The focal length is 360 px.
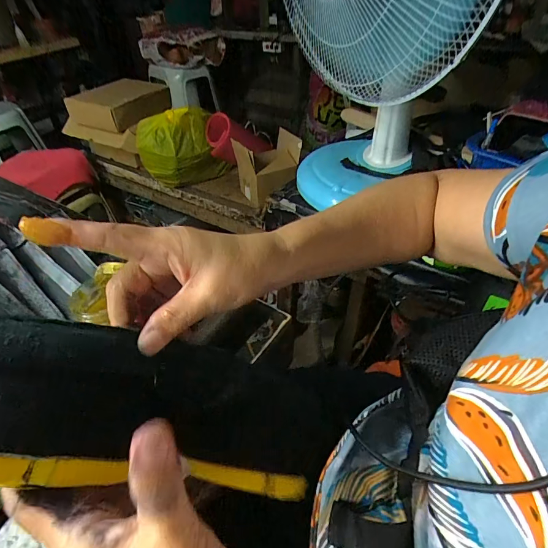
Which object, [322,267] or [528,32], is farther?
[528,32]

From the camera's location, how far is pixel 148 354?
0.222m

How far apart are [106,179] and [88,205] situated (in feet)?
0.419

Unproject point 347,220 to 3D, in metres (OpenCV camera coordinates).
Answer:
(0.062, -0.045, 0.301)

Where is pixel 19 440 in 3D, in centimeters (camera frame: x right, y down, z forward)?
(-11.6, 7.6, 16.4)

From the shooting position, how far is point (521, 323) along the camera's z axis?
21.8 centimetres

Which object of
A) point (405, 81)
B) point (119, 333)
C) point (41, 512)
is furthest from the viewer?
point (405, 81)

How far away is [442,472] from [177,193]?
3.709 ft

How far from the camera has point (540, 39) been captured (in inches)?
48.68

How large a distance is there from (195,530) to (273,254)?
0.161 metres

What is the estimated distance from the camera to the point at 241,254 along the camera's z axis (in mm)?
239

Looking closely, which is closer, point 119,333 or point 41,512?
point 41,512

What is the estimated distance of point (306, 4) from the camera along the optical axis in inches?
19.42

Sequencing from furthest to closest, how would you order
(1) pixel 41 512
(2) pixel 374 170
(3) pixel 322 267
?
1. (2) pixel 374 170
2. (3) pixel 322 267
3. (1) pixel 41 512

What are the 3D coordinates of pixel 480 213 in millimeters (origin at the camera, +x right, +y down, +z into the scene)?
(164, -48, 284)

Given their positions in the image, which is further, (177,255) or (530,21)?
(530,21)

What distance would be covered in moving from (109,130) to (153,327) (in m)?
1.150

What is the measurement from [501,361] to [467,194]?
0.472 feet

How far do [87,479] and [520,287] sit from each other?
30.4 cm

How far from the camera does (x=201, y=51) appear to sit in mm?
2037

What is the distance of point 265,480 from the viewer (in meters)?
0.254

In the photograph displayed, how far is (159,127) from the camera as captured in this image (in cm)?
105.1

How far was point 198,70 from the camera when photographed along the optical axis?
2.074 meters
